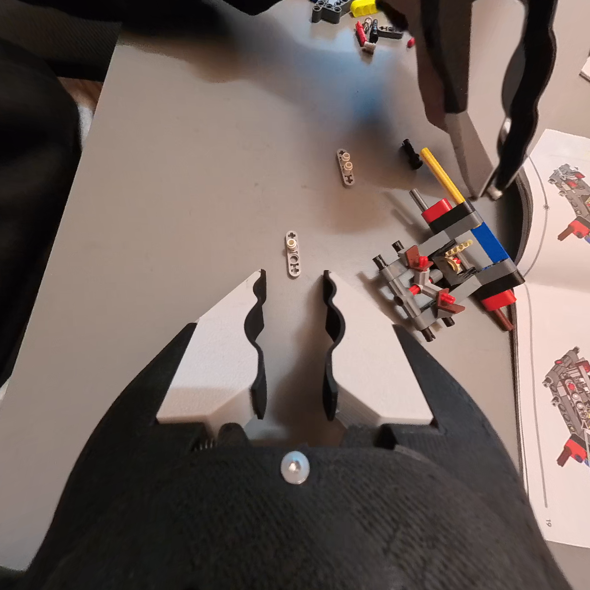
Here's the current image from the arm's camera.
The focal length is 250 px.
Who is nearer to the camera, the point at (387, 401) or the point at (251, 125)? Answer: the point at (387, 401)
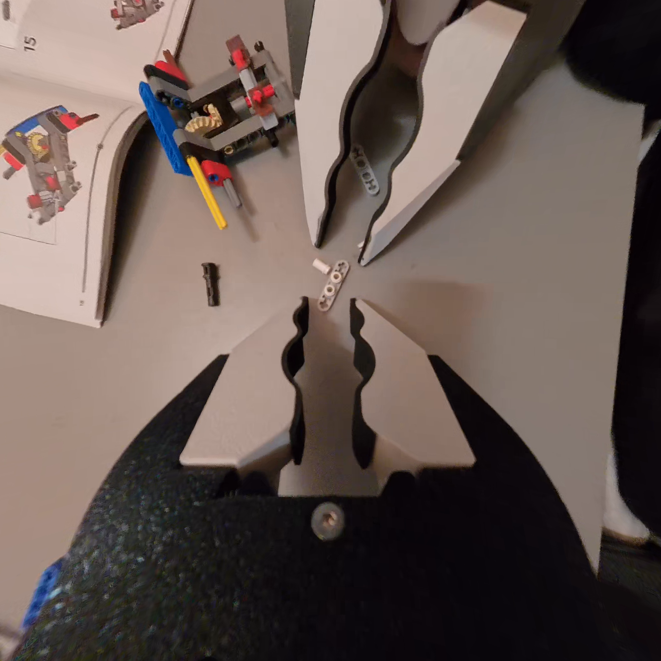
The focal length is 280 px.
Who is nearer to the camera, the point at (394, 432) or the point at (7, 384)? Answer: the point at (394, 432)
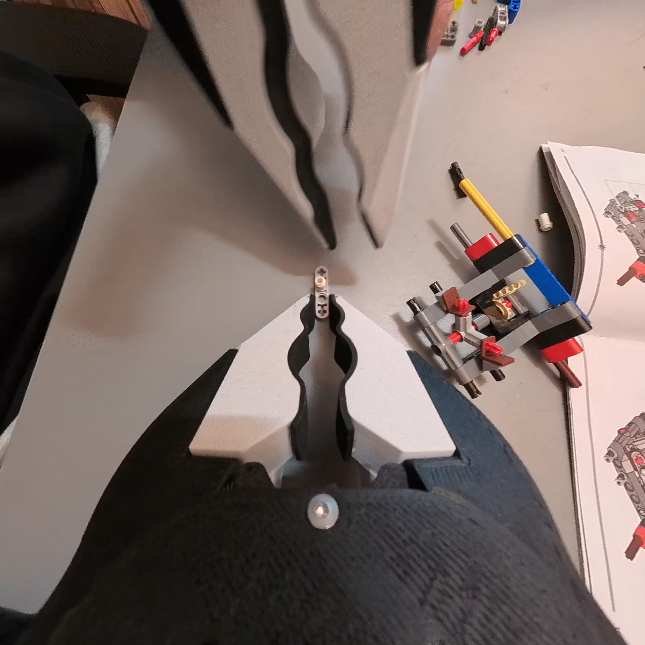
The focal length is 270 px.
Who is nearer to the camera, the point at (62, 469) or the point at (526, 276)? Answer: the point at (62, 469)
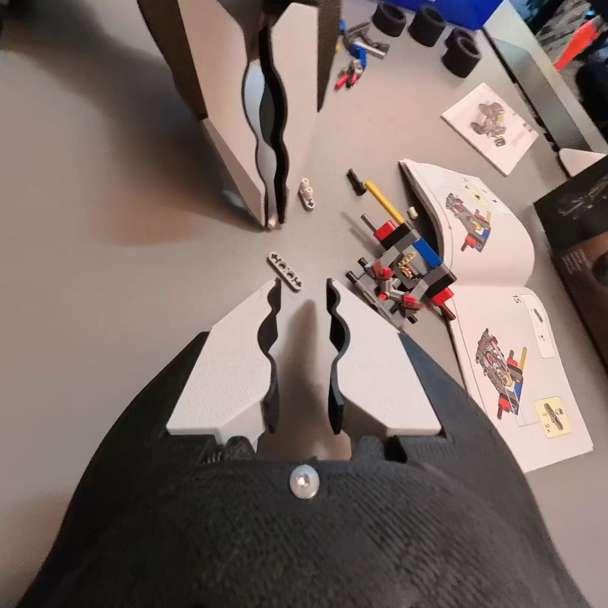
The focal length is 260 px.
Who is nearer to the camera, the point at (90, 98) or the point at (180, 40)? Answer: the point at (180, 40)
